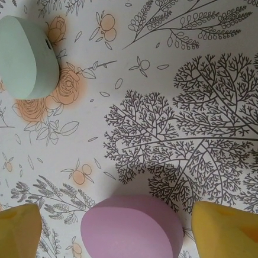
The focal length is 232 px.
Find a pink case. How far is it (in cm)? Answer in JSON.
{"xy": [133, 232], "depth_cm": 11.7}
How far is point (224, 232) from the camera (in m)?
0.07
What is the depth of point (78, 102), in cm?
16.2
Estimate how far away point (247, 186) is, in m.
0.11
